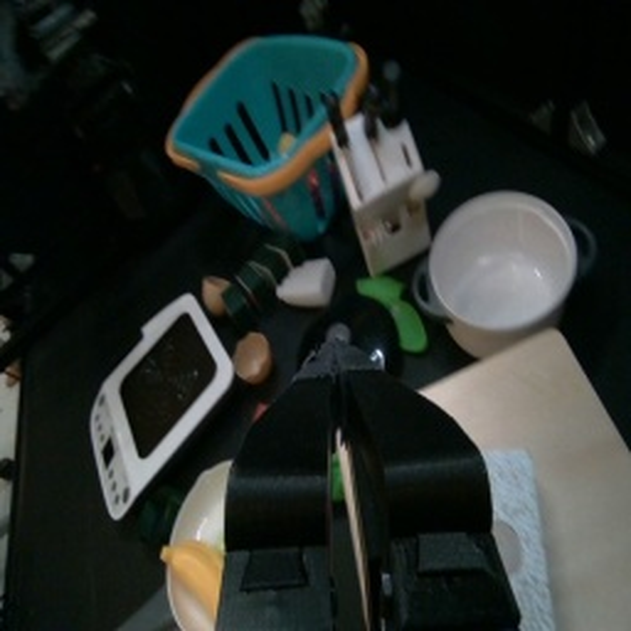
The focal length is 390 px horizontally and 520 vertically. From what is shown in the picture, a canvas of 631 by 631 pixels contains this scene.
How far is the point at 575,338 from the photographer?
1.042 feet

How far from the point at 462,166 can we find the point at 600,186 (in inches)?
5.41

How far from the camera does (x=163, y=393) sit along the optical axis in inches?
17.07

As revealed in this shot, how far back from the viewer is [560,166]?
1.316 ft

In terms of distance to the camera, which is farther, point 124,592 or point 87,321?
point 87,321

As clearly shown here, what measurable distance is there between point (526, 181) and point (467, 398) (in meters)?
0.253

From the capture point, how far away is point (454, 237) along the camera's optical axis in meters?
0.349

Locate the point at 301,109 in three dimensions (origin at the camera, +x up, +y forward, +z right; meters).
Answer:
(0.204, 0.517, -0.021)

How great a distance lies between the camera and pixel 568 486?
8.04 inches

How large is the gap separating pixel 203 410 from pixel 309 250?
0.186 metres

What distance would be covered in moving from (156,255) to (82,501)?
0.289m

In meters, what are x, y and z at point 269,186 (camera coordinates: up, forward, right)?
(0.095, 0.384, -0.047)

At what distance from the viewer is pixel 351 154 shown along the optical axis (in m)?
0.337

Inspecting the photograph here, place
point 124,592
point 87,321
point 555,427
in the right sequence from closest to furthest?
point 555,427 → point 124,592 → point 87,321

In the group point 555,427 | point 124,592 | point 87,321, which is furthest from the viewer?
point 87,321

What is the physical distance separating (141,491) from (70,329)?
0.328m

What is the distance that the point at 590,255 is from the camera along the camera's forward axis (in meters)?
0.315

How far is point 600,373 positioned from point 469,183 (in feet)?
0.674

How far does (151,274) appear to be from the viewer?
1.931 feet

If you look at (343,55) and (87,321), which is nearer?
(343,55)

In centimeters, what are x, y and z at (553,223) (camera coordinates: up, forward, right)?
(5.6, 32.0, 19.6)

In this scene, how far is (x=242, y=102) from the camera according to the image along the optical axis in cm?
54.4

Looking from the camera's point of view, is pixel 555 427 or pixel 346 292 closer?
pixel 555 427
